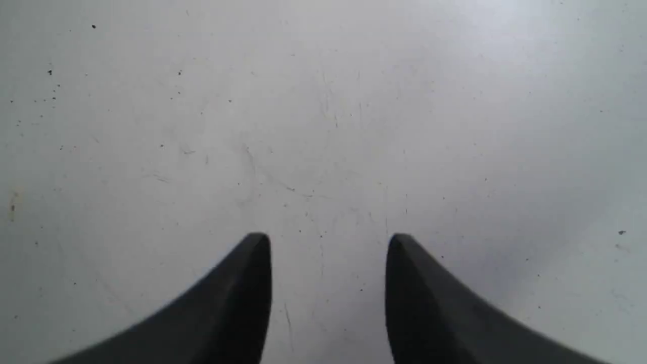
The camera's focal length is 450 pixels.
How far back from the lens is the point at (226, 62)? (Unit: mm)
283mm
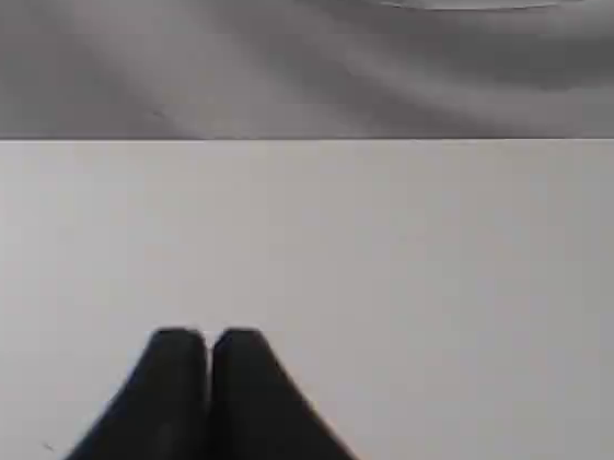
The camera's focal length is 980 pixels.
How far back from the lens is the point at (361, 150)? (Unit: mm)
706mm
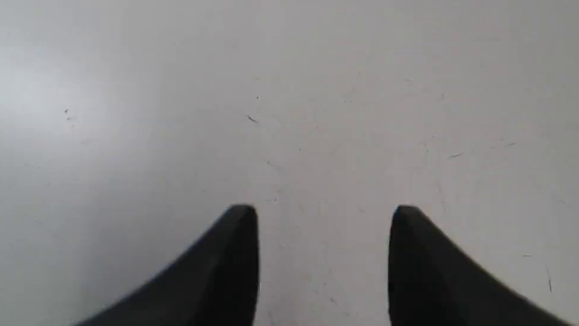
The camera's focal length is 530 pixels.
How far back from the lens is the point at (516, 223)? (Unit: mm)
299mm
